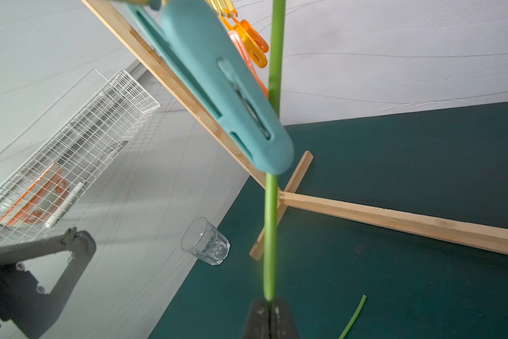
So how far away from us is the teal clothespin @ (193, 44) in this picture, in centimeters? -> About 6.3 centimeters
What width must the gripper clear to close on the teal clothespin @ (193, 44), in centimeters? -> About 1.7 centimeters
